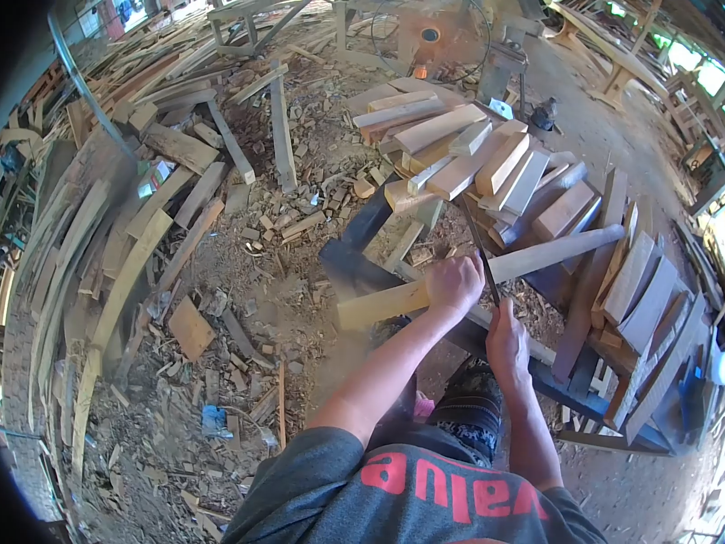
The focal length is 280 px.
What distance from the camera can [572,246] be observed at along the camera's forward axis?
0.426 metres

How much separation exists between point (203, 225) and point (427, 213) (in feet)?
3.768

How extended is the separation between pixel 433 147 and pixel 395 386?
1.518ft

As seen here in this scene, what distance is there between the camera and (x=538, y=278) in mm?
460

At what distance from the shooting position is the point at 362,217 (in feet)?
1.754

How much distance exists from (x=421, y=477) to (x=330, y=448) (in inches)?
3.65

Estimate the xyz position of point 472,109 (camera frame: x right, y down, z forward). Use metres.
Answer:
(0.261, -0.405, 0.566)

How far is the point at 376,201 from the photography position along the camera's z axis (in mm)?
547

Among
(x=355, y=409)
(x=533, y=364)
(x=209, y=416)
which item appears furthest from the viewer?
(x=209, y=416)

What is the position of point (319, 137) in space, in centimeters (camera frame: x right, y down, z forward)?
(-27.9, -82.4, 156.5)

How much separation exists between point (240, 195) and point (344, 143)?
2.196 ft

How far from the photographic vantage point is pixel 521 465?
0.302m

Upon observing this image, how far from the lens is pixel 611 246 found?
0.409 m

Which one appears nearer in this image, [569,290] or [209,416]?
[569,290]

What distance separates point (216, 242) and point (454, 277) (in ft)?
4.281

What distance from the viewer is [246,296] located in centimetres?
121.9

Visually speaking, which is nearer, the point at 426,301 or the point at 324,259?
the point at 426,301

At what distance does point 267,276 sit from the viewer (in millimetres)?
1256

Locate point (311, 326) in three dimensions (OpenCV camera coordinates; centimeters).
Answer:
(-21.6, 22.6, 114.9)

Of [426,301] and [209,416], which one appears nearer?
[426,301]

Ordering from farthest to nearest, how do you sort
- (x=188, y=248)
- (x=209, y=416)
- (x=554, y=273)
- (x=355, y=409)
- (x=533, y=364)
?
(x=188, y=248)
(x=209, y=416)
(x=554, y=273)
(x=533, y=364)
(x=355, y=409)

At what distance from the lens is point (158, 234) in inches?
49.76

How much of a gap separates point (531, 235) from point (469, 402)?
38.5 centimetres
